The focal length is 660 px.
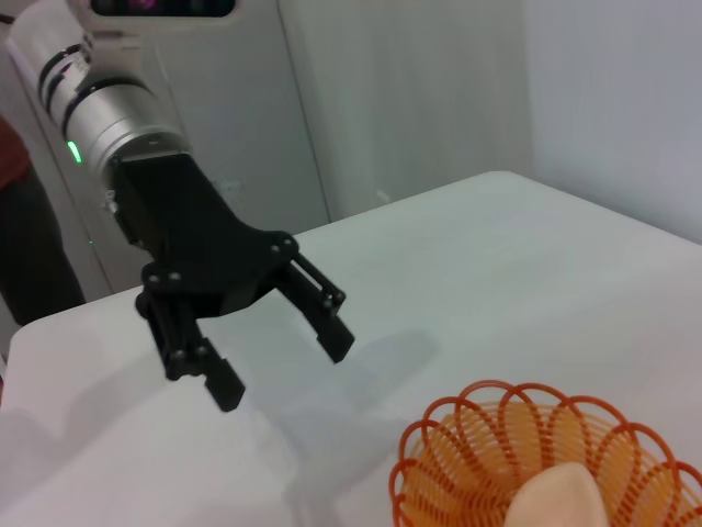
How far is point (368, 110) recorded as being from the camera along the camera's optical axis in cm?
146.7

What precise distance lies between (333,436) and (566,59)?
49.0 centimetres

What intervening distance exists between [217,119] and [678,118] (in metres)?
1.624

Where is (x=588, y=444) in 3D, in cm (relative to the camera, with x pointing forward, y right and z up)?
(35.9, 12.3, -9.6)

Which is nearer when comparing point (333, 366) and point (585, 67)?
point (333, 366)

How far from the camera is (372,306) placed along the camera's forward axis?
608mm

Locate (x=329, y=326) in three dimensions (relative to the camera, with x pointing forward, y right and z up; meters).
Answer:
(0.378, -0.016, -0.035)

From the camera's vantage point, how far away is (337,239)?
2.474 ft

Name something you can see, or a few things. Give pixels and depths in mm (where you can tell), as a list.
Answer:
- basket (461, 450): 376 mm
- pastry (559, 500)

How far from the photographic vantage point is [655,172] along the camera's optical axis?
2.143ft

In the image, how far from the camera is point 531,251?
65.2 cm

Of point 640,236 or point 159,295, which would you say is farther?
point 640,236

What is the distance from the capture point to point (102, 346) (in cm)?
62.5

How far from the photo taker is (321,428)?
470mm

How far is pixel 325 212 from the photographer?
7.542 feet

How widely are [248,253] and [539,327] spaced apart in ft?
0.913

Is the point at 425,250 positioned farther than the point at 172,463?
Yes

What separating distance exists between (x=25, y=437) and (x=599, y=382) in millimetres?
431
